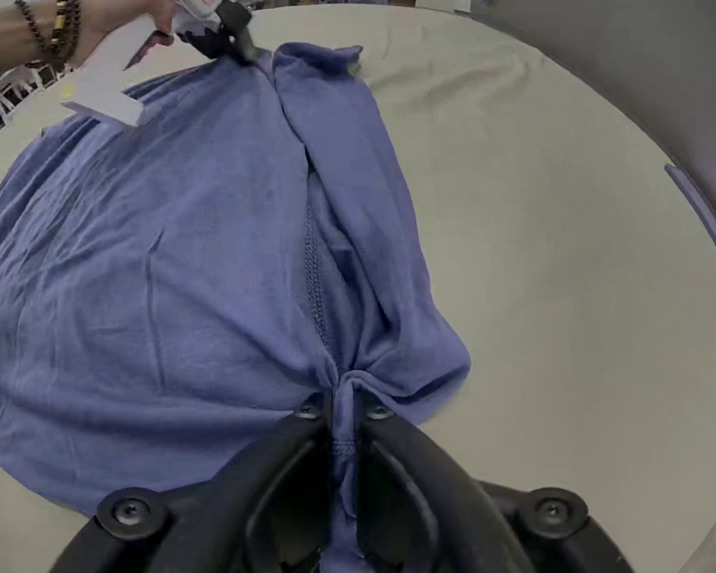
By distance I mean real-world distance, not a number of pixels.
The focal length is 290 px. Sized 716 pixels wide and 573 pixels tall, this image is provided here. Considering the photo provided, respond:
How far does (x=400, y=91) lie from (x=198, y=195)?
0.713 feet

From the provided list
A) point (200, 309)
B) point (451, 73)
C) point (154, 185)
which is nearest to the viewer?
point (200, 309)

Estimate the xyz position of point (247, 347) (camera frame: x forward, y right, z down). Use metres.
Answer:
(0.184, -0.074, 0.042)

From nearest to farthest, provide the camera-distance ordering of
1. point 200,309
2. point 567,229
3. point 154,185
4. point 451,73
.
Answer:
point 567,229
point 200,309
point 154,185
point 451,73

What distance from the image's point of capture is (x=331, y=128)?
0.845 feet

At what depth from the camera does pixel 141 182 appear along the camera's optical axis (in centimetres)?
23.5

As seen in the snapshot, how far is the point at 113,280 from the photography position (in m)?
0.193

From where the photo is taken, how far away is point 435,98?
233mm

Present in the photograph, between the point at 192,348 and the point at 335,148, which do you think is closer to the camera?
the point at 192,348

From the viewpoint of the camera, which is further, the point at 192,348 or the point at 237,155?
the point at 237,155

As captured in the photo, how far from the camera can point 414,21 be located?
0.513 metres

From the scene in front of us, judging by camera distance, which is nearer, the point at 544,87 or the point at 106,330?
the point at 106,330

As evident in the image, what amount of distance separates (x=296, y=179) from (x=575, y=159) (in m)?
0.261

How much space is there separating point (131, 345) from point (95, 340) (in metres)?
0.044

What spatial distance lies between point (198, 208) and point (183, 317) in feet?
0.329

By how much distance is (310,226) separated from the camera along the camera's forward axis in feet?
0.729

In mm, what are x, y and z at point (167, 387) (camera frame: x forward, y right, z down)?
(170, -135, 75)

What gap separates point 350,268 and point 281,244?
0.183ft

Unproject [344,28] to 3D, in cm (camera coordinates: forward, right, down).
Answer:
(40.2, -1.7, -48.8)

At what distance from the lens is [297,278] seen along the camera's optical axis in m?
0.203

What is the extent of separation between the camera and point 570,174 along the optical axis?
0.189 m

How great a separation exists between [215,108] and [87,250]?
0.223m

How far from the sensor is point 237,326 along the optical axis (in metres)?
0.187
